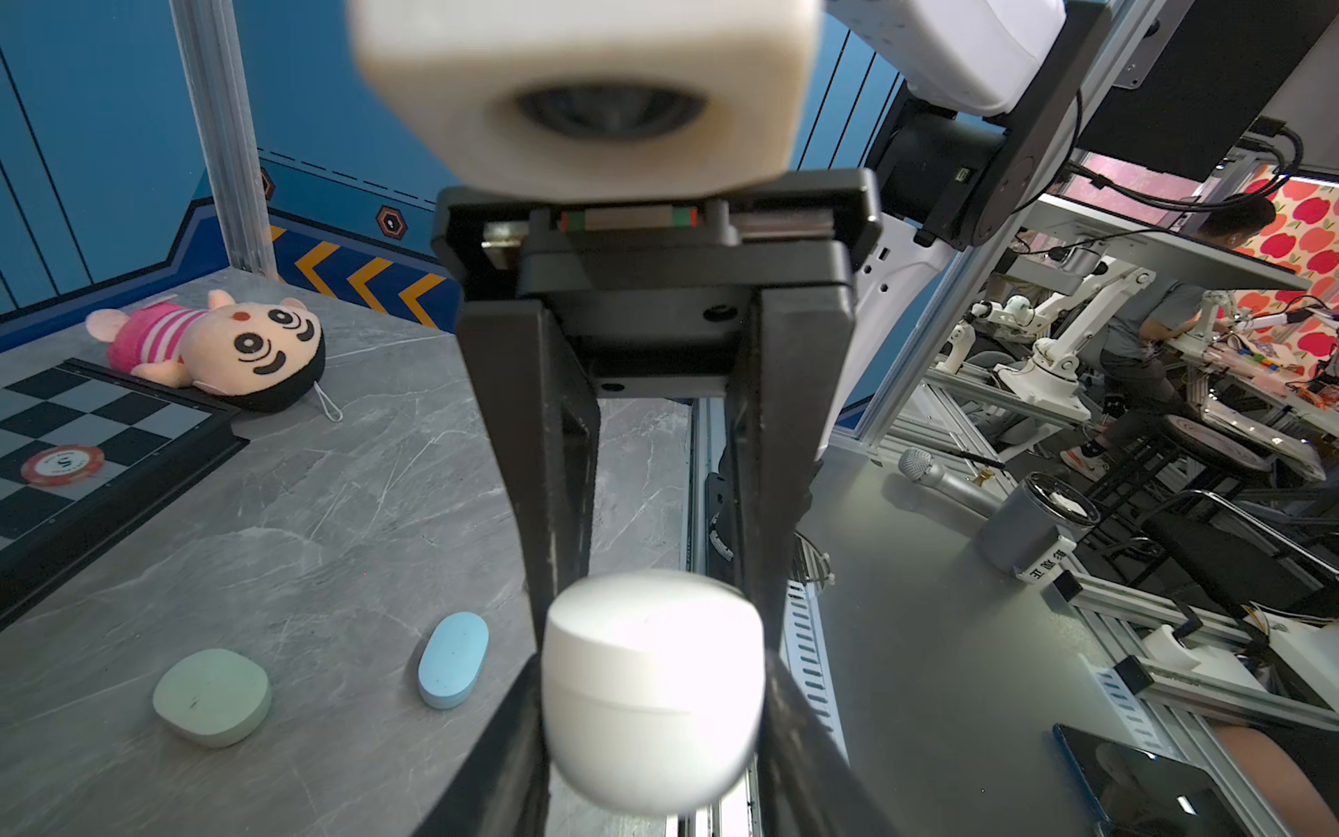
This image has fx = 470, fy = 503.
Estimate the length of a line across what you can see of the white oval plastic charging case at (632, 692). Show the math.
Physical size ~ 3.7 cm
Edge pixels: (542, 692), (764, 692)
Apparent size = 764 - 542 = 222 px
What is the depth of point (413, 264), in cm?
72.9
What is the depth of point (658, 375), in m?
0.141
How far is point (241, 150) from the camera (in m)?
0.651
